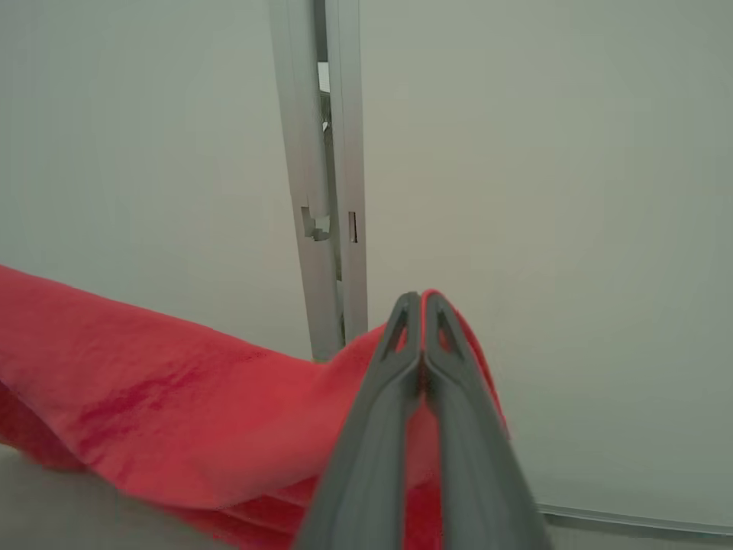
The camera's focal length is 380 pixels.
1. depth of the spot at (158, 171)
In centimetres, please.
around 45.7 cm
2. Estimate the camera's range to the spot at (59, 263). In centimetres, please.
around 54.5 cm
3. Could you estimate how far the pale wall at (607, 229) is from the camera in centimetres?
around 35.3 cm
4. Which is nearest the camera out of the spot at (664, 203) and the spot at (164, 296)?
the spot at (664, 203)
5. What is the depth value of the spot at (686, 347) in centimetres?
around 37.3 cm
